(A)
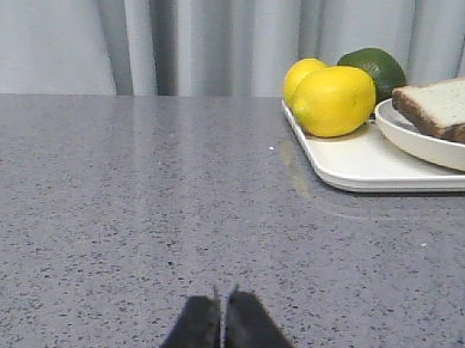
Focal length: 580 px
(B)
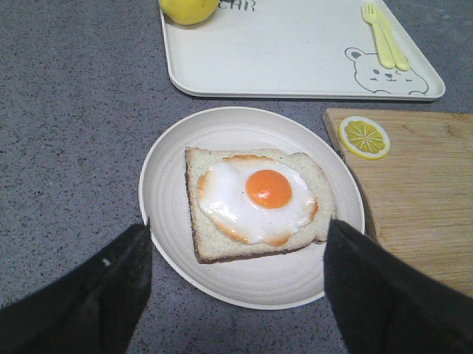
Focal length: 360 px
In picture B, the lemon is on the right.
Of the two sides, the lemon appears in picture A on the right.
